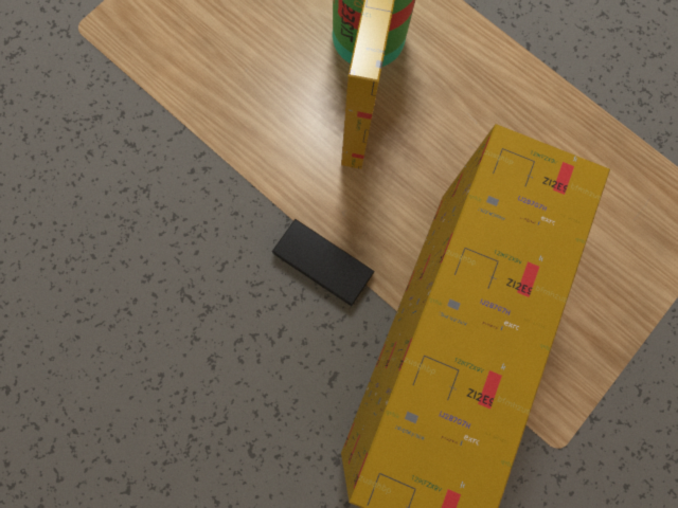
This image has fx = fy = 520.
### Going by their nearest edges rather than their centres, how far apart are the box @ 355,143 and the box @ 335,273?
2.1 in.

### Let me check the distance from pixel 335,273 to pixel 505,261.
5.4 in.

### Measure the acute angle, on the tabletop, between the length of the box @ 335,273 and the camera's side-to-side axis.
34°.

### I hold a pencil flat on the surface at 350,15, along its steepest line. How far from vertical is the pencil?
0°.

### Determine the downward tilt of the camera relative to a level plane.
79°.

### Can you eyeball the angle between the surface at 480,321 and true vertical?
90°.

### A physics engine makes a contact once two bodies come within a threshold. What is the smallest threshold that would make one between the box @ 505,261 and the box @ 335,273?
1.0 in.

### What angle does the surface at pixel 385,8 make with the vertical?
89°.

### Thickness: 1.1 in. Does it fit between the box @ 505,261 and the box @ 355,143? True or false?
True.

